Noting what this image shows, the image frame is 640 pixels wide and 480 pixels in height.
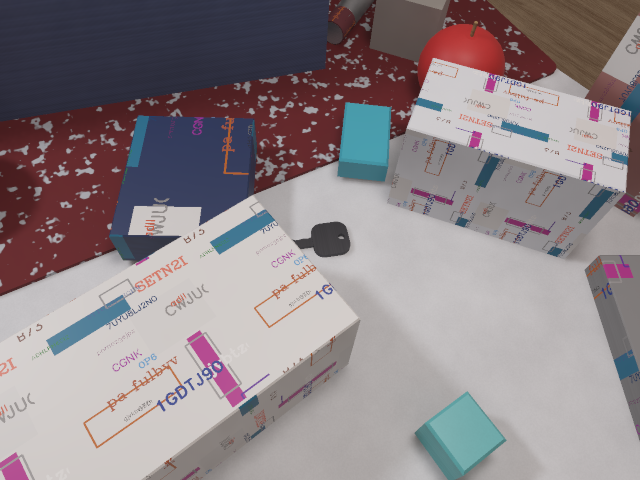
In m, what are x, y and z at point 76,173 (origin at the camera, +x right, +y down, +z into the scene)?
(-0.160, -0.044, 0.340)

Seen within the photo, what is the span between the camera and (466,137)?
0.277 meters

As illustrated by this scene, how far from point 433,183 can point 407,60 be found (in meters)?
0.149

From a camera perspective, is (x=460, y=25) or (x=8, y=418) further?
(x=460, y=25)

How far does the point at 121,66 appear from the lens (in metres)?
0.350

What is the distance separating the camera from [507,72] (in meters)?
0.407

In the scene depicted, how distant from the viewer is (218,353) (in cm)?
21.6

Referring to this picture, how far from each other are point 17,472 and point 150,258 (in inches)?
3.80

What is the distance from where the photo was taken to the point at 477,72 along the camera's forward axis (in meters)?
0.304

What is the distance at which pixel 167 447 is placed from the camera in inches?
7.74

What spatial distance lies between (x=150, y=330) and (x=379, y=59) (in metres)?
0.288

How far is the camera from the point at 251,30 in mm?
354

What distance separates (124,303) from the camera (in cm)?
22.6

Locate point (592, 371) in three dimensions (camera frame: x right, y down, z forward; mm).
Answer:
(152, 73, 288)

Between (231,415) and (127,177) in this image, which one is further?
(127,177)

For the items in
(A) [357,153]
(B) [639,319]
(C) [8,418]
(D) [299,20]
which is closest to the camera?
(C) [8,418]

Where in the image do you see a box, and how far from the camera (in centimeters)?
(511, 158), 27.1 centimeters

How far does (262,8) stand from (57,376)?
0.843ft
